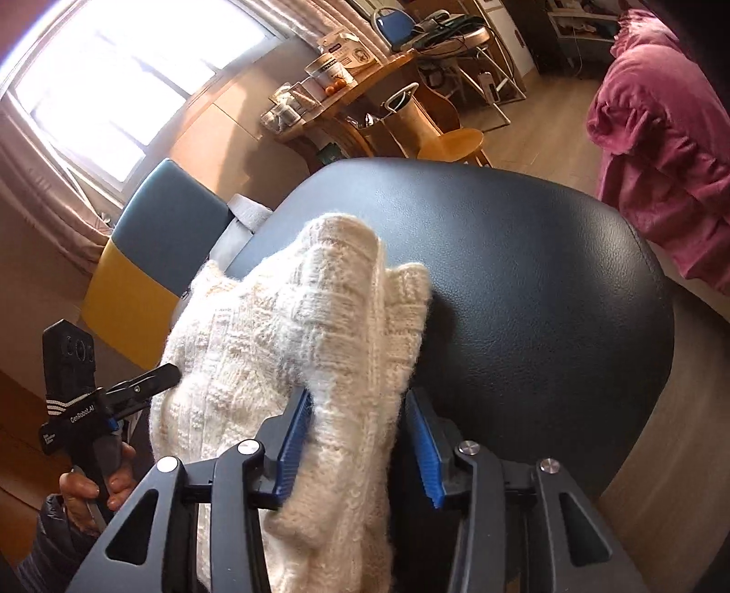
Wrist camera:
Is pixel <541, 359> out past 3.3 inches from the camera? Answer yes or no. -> Yes
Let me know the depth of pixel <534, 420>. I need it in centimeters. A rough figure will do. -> 10 centimeters, roughly.
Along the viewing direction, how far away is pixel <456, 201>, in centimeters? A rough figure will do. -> Looks like 19 centimeters.
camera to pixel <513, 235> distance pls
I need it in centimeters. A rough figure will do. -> Depth: 15 centimeters.
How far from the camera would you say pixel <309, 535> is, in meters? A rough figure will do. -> I'd estimate 0.07 meters.
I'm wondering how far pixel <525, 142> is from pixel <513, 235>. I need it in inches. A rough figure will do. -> Somewhere around 45 inches.
